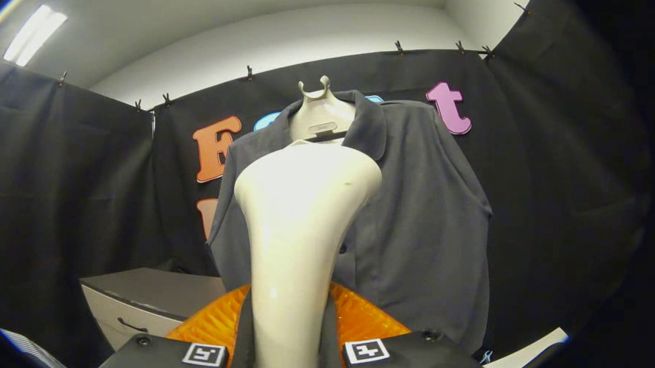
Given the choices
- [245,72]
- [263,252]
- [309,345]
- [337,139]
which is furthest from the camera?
[245,72]

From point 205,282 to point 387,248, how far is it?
512mm

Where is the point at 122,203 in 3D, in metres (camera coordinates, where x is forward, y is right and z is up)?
(0.864, -0.982, -0.115)

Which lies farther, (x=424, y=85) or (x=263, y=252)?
(x=424, y=85)

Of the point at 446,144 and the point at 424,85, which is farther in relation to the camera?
the point at 424,85

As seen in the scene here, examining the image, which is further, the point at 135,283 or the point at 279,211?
the point at 135,283

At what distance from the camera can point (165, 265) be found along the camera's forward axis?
40.85 inches

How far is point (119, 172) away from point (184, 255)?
0.627m

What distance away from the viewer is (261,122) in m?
1.110

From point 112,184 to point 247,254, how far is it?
1015 millimetres

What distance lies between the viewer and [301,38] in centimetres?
137.7

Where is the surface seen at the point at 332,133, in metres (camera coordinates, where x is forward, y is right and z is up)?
(0.403, 0.010, 0.099)

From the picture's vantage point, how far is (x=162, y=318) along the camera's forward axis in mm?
325

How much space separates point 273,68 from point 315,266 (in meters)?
1.514

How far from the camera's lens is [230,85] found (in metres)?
1.179

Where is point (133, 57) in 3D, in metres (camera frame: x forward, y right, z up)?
(1.464, -1.823, 1.472)

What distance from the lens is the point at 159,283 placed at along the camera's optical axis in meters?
0.503

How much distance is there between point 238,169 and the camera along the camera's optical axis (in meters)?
0.413

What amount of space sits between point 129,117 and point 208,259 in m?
1.045

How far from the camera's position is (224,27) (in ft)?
4.818

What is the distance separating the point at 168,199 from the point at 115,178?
339 millimetres

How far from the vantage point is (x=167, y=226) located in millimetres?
1098

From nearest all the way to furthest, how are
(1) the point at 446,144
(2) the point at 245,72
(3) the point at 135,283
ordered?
(1) the point at 446,144 < (3) the point at 135,283 < (2) the point at 245,72
